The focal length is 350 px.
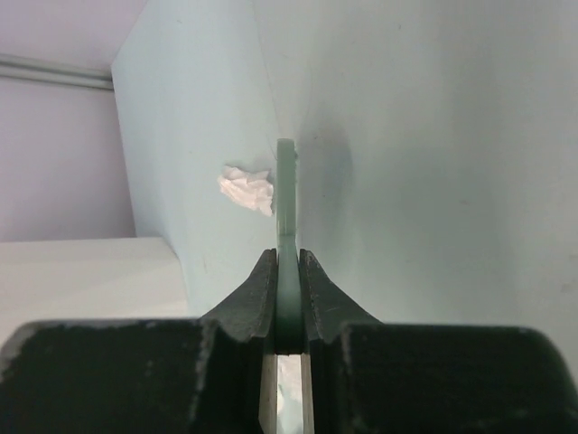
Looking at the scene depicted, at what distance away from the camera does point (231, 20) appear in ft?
1.198

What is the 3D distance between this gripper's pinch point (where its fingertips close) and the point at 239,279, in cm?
26.0

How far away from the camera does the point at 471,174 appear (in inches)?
7.96

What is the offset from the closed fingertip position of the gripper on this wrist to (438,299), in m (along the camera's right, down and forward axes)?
(0.098, 0.038, 0.074)

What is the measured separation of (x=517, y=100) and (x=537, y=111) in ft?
0.038

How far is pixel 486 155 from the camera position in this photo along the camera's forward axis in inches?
7.70

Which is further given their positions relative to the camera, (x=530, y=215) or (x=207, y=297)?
(x=207, y=297)

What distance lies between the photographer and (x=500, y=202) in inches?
7.55

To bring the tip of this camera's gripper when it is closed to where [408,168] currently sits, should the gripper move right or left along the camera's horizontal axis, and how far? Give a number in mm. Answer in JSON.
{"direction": "right", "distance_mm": 81}

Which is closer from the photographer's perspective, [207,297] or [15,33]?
[207,297]

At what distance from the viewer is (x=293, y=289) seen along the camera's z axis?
10.9 centimetres

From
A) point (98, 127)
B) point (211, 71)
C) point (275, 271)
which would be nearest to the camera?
point (275, 271)

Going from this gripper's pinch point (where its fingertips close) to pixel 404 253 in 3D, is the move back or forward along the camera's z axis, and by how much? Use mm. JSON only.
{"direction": "forward", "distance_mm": 90}

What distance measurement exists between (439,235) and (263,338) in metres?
0.183

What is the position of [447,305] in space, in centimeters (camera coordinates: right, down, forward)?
(10.0, 5.8, 21.9)

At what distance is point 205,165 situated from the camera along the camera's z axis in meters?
0.435

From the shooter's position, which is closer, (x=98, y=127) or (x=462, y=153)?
(x=462, y=153)

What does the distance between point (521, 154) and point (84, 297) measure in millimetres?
460

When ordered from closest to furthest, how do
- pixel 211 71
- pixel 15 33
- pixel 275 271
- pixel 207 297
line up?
pixel 275 271 < pixel 211 71 < pixel 207 297 < pixel 15 33

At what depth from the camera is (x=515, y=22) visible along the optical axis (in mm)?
180

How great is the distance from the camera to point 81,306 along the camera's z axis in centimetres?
41.8

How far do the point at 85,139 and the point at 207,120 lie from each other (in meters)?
0.377

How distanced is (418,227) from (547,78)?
0.345 ft

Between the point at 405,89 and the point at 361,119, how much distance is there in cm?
3.9

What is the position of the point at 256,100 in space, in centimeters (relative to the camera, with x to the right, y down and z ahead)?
(-3.1, -11.1, 34.7)

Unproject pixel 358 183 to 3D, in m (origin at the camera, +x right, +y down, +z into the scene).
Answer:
(0.053, -0.023, 0.265)

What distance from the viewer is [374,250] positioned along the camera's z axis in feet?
0.849
